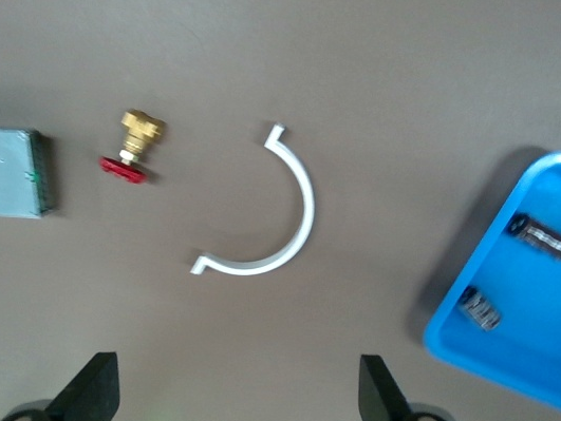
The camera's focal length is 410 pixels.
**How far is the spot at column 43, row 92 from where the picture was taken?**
45.3 centimetres, roughly.

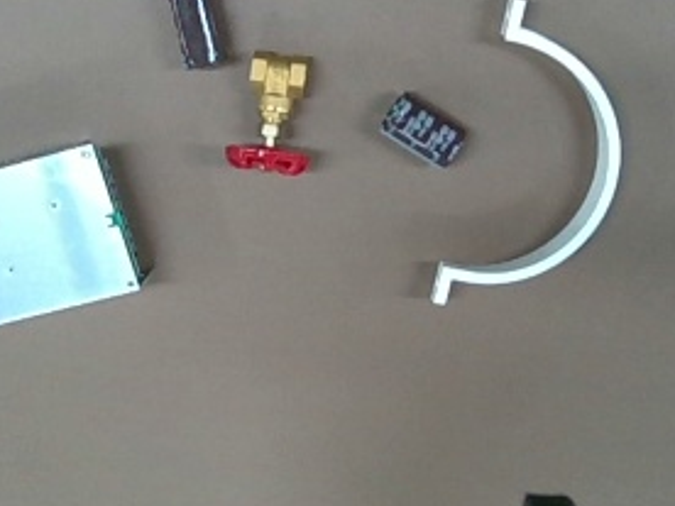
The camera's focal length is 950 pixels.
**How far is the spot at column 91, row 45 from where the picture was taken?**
59.4 centimetres, roughly.

